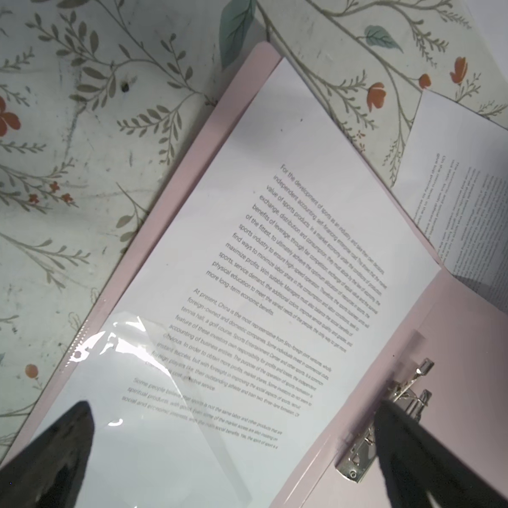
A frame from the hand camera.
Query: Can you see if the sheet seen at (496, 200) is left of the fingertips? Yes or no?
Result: no
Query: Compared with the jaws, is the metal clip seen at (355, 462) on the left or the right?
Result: right
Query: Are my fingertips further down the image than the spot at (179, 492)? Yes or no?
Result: no
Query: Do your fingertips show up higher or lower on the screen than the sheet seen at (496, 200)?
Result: lower
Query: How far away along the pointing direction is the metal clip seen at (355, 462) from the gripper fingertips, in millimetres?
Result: roughly 105 mm
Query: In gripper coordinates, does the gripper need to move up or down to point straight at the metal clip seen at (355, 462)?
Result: down
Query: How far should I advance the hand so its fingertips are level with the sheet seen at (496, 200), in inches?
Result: roughly 7.2 in
